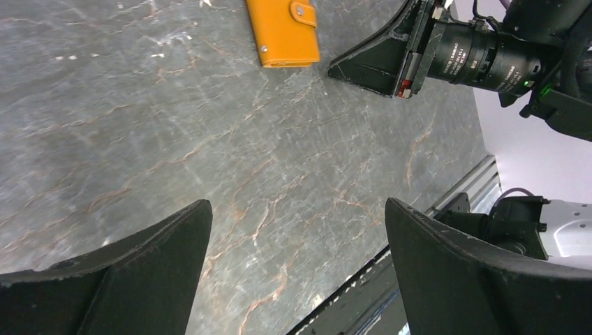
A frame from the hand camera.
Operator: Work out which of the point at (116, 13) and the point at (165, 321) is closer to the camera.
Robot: the point at (165, 321)
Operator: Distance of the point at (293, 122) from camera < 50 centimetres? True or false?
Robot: true
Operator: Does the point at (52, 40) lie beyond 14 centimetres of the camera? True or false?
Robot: true
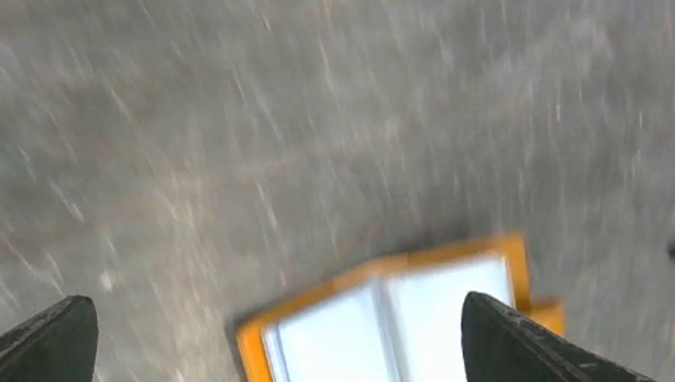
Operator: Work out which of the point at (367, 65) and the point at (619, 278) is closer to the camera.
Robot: the point at (367, 65)
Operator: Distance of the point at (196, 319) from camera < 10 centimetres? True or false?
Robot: false
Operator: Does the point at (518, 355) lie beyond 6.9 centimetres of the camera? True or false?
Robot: true
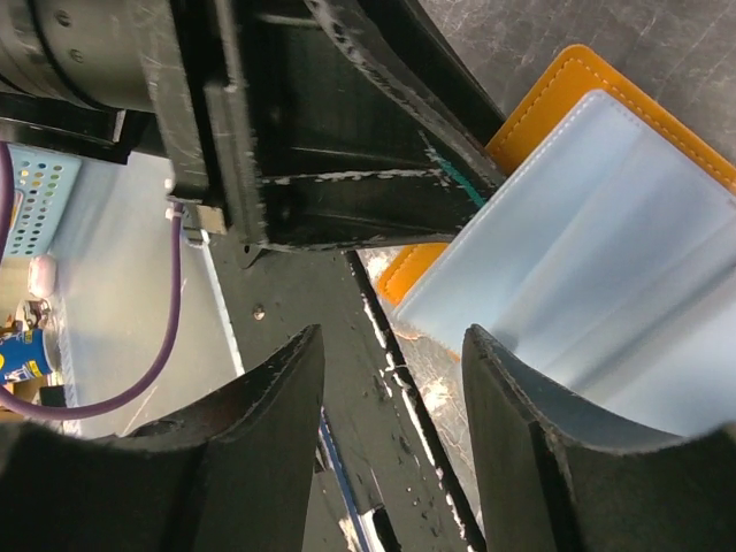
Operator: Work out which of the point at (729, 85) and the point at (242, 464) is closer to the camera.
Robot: the point at (242, 464)
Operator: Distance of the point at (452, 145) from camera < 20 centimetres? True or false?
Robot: true
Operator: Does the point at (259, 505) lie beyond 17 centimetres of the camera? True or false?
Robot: false
